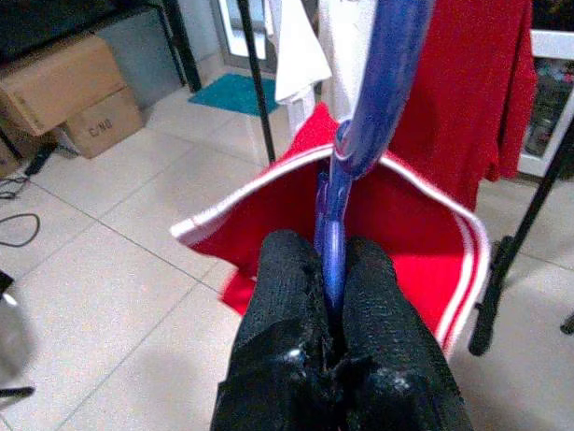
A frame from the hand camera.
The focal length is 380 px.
(1) Is the spot at pixel [361, 287] more in the foreground than the spot at pixel [560, 66]?
Solution: Yes.
(2) Is the spot at pixel [47, 406] more in the foreground than the spot at pixel [348, 316]?
Solution: No.
(3) Is the spot at pixel [284, 320] more in the foreground than the spot at pixel [237, 204]?
Solution: Yes.
(4) Depth estimate for the spot at pixel [398, 338], please. In cm, please. Round it.
Solution: Roughly 6 centimetres.
(5) Roughly how far is the spot at pixel [560, 66] from the spot at pixel [284, 320] in the actual scene? In cm, please. Round it.
Solution: Roughly 135 centimetres.
(6) Please estimate how far the spot at pixel [398, 338] lies from the spot at pixel [348, 316]. In cm, please. Round it.
Solution: Roughly 1 centimetre.
(7) Distance from the spot at pixel [237, 204] to the spot at pixel [47, 406]? In cm, please. Round it.
Solution: Roughly 113 centimetres.
